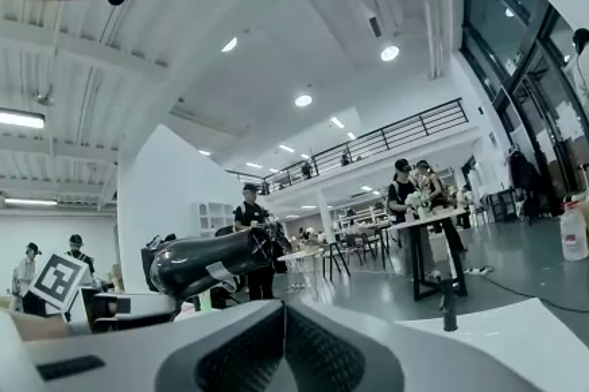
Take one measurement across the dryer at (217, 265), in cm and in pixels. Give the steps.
Real size ≈ 5.7 cm
Edge pixels: (207, 237), (224, 282)
Apparent size = √((224 − 207)² + (282 − 237)²) = 48 px
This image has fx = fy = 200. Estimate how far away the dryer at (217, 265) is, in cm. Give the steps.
Distance = focal length × real size ÷ apparent size = 200 × 5.7 ÷ 48 = 23.8 cm
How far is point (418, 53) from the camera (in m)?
4.717
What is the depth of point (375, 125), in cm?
645.0
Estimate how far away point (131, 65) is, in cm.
127.5
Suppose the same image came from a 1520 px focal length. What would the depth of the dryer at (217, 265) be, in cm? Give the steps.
Distance = focal length × real size ÷ apparent size = 1520 × 5.7 ÷ 48 = 180.5 cm
